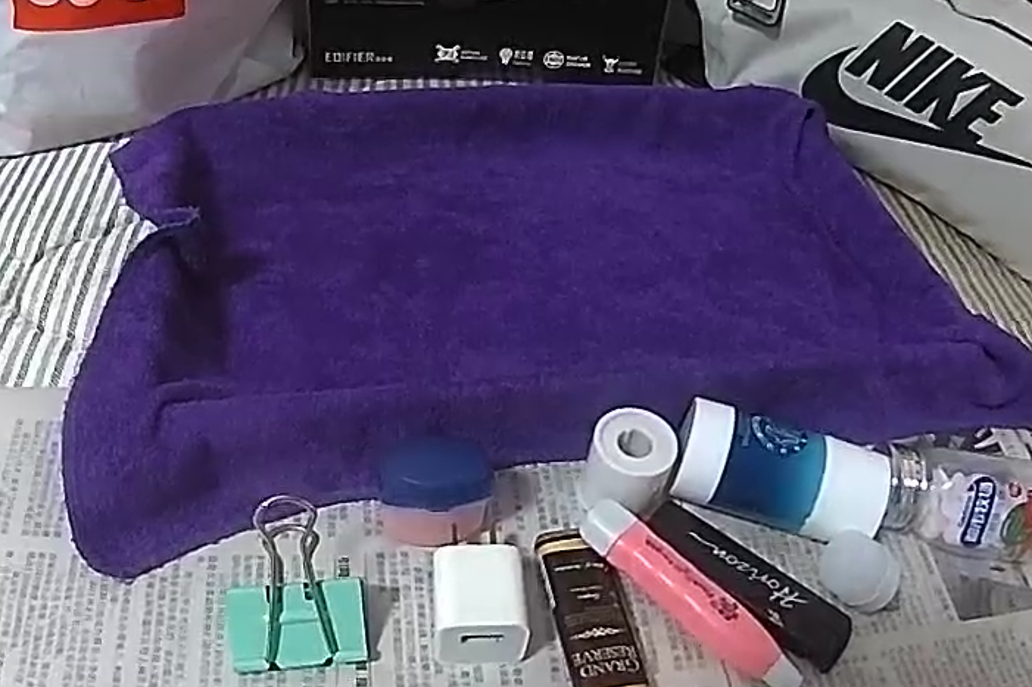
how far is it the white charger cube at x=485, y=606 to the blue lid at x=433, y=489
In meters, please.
~0.04 meters
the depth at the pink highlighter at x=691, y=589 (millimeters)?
~274 millimeters
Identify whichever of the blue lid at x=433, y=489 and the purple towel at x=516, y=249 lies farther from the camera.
The purple towel
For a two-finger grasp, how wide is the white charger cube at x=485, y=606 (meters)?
~0.03 meters
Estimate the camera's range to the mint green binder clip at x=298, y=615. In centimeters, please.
~27 centimeters
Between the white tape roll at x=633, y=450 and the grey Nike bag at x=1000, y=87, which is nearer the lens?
The white tape roll
